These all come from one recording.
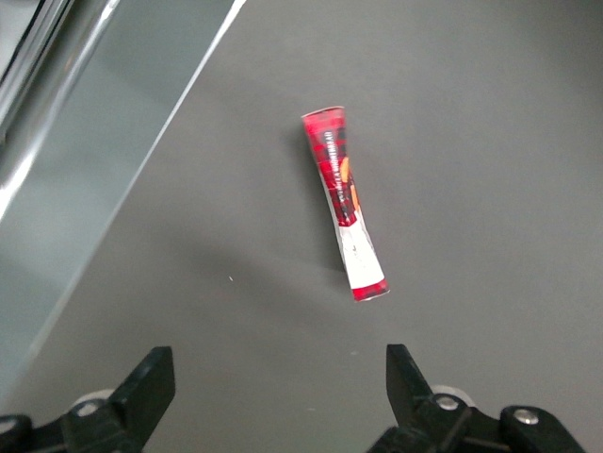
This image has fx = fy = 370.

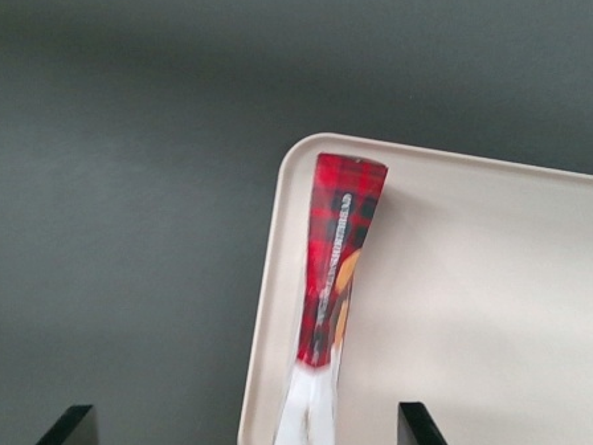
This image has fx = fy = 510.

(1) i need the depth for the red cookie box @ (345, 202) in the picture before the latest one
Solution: approx. 38.3 cm
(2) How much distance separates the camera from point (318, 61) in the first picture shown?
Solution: approx. 45.4 cm
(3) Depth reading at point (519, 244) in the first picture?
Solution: approx. 50.7 cm
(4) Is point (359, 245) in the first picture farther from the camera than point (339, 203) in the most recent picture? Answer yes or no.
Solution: yes
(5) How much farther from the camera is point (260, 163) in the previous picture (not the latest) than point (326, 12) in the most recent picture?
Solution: 9.0 cm
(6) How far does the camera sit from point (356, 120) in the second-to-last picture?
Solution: approx. 46.9 cm
